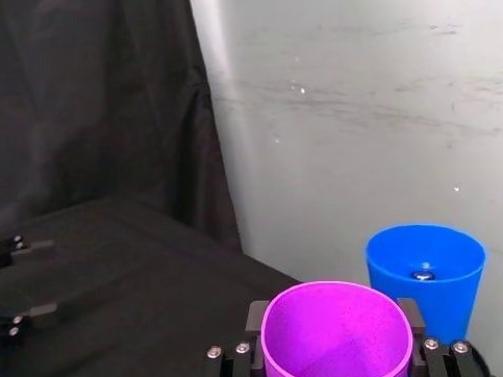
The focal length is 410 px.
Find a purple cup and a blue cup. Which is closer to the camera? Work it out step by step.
Purple cup: at (336, 340), depth ≈ 16.7 cm
Blue cup: at (426, 264), depth ≈ 25.1 cm
Comparison: 16.7 < 25.1
Closer: purple cup
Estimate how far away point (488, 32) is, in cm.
54.5
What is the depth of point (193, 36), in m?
0.88
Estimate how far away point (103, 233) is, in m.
0.68
